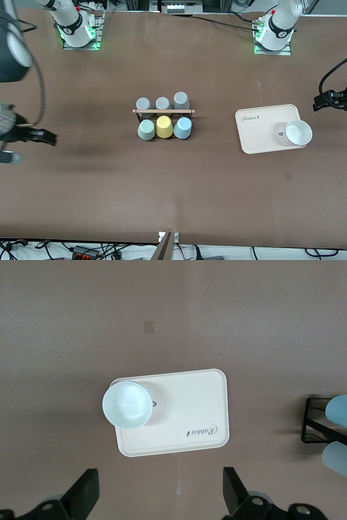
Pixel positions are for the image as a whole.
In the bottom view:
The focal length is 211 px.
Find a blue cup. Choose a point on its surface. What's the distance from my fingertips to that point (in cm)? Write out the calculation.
Where the fingertips would meet: at (161, 471), depth ≈ 16.4 cm
Blue cup: at (339, 412), depth ≈ 47.4 cm
Forward = object depth − fingertip depth = 47.4 − 16.4 = 31.0 cm
Right of the fingertips ≈ 38.3 cm
Down from the fingertips ≈ -1.6 cm
Distance = √(forward² + right² + down²) = √(31.0² + 38.3² + (-1.6)²) = 49.3 cm
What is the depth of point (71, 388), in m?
0.550
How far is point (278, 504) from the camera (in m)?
0.639
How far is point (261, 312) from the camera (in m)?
0.531
